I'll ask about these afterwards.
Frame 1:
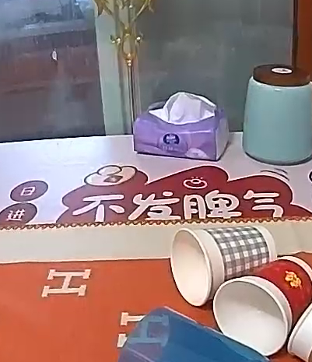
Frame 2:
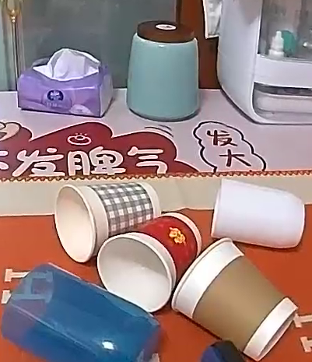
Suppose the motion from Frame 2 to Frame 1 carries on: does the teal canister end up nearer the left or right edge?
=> Right.
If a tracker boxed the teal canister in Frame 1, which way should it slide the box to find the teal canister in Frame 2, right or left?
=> Left.
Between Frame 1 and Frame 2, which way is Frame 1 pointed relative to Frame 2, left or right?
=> Left.
